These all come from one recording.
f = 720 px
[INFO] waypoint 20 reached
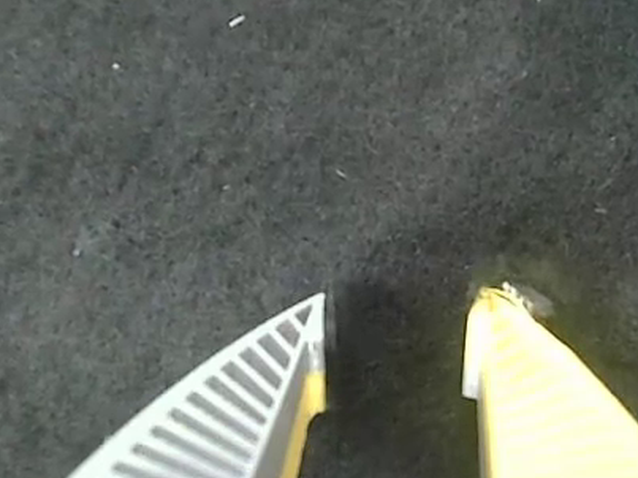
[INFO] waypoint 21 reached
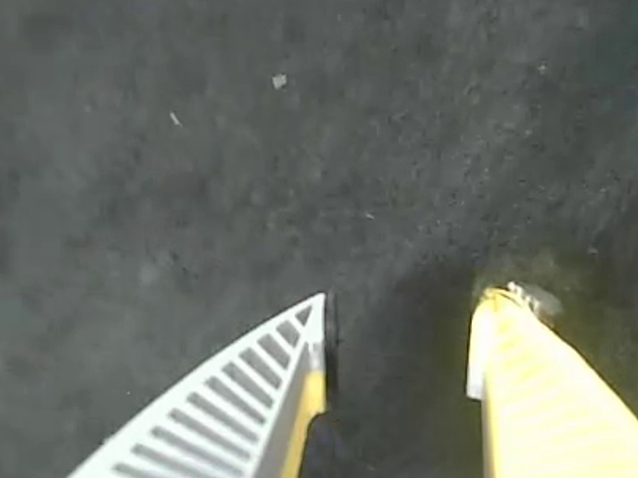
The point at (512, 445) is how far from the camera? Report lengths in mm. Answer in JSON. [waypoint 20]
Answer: {"estimate_mm": 93}
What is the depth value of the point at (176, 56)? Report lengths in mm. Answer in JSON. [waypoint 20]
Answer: {"estimate_mm": 134}
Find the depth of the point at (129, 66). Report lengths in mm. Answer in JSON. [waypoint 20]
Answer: {"estimate_mm": 136}
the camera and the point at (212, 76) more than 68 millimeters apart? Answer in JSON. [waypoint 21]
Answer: {"estimate": true}
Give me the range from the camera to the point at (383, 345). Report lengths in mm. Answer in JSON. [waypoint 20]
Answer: {"estimate_mm": 131}
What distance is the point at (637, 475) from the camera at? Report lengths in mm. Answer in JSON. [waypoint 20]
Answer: {"estimate_mm": 85}
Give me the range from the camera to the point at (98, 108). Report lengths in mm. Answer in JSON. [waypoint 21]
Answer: {"estimate_mm": 159}
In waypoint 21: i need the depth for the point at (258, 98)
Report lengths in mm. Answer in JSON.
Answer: {"estimate_mm": 154}
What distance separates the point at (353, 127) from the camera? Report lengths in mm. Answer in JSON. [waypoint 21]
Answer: {"estimate_mm": 152}
